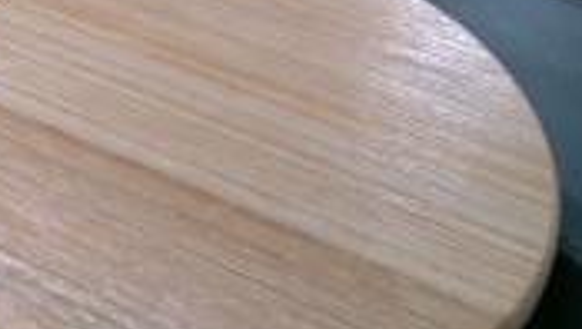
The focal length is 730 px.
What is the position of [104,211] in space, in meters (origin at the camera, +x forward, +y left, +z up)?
(0.055, 0.014, -0.004)

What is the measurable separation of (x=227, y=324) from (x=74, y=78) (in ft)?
0.090

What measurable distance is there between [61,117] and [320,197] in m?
0.023

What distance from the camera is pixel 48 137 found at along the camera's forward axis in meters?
0.058

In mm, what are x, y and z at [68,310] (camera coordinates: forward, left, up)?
(49, 15, -10)

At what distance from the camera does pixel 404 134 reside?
66 millimetres

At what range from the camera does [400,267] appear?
0.057 meters

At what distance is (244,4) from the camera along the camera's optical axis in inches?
2.92

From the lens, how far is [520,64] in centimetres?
26.4

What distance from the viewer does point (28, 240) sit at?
0.169 feet

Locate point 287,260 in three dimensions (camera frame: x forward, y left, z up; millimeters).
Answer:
(55, 0, -7)

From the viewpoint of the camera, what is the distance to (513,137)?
6.8 cm

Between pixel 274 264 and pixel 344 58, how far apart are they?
25 mm

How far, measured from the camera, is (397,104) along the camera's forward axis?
0.224 feet

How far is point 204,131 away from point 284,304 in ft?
0.057

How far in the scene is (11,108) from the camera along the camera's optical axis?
0.197 feet

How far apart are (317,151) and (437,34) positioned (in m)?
0.021
